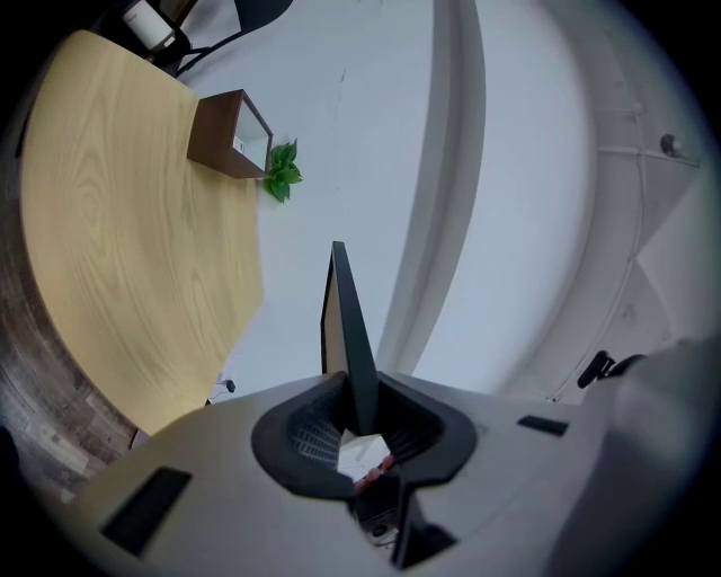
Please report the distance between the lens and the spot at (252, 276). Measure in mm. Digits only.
587
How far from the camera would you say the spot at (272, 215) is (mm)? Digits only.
585
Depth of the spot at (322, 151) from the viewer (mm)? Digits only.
521
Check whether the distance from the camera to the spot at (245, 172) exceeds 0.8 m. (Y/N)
N
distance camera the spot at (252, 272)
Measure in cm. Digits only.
58.5
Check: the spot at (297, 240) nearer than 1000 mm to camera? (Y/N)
Y
